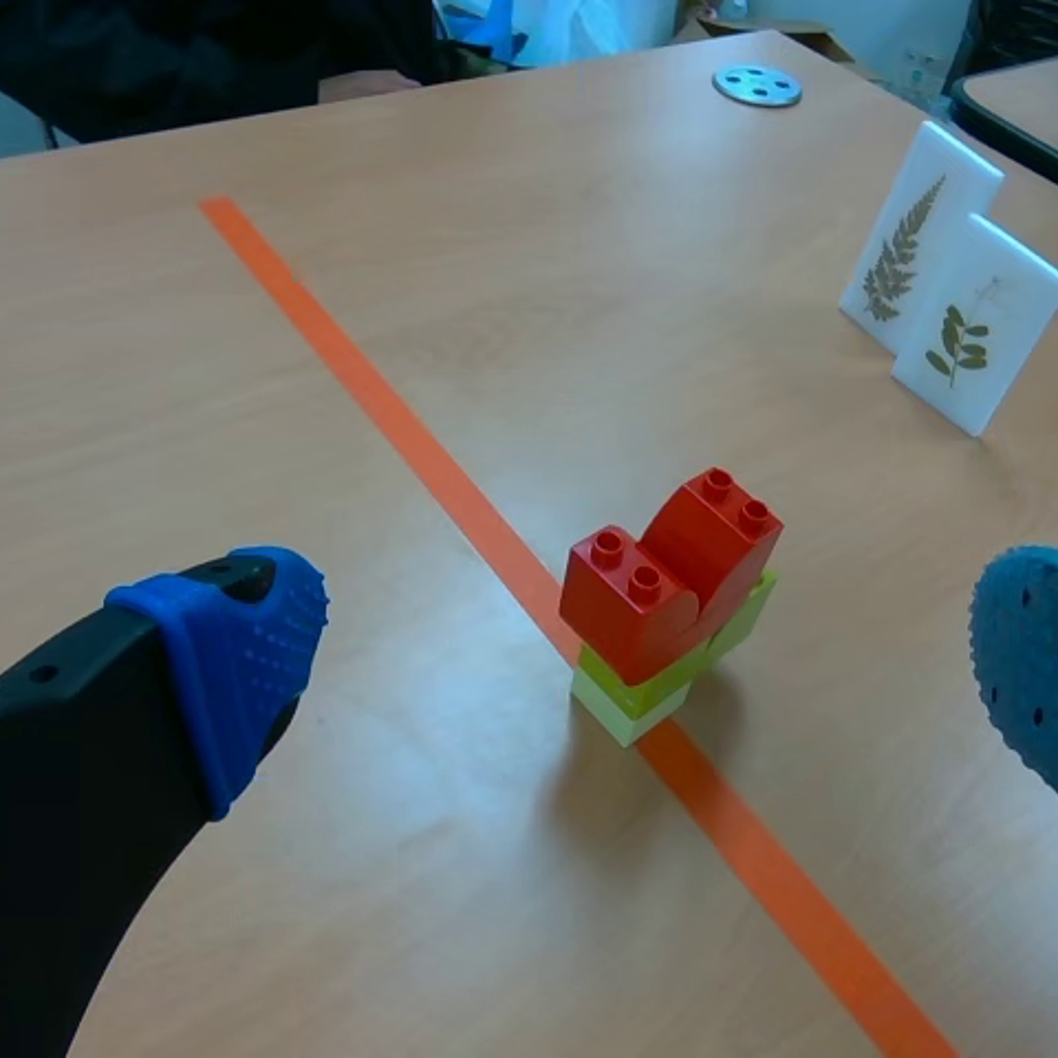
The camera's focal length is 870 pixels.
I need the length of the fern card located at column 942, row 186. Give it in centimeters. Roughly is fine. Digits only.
11
